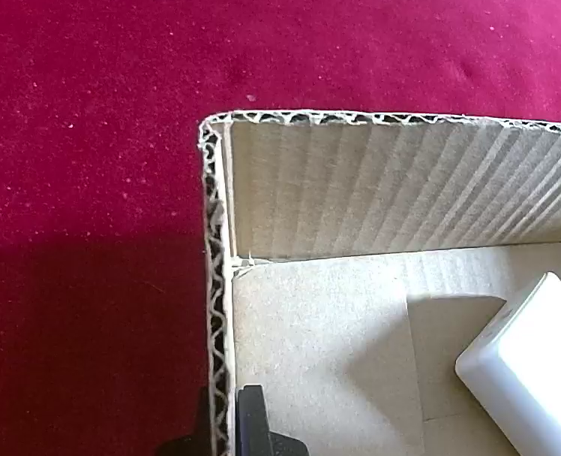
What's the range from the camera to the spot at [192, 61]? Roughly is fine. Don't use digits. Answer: nineteen centimetres
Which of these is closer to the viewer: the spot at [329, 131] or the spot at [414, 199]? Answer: the spot at [329, 131]
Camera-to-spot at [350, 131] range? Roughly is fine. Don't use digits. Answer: ten centimetres
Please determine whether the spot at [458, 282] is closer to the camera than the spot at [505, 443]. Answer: nope
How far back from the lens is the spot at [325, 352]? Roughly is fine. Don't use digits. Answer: thirteen centimetres
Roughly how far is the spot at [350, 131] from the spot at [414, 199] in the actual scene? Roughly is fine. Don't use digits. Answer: four centimetres
